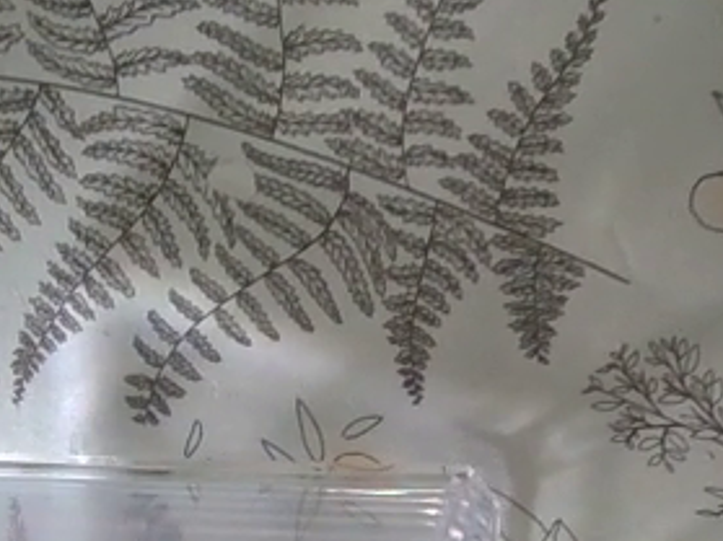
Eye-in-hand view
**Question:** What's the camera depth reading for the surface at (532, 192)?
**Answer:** 5.3 inches.

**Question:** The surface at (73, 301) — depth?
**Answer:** 6.3 inches.

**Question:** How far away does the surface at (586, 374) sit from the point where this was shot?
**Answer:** 5.4 inches.

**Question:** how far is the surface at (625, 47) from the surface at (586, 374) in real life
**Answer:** 1.7 inches.

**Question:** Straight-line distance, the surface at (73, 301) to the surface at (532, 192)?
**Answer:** 2.9 inches.

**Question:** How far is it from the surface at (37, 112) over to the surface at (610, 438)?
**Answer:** 3.8 inches.

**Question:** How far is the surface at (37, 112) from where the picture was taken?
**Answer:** 6.1 inches.

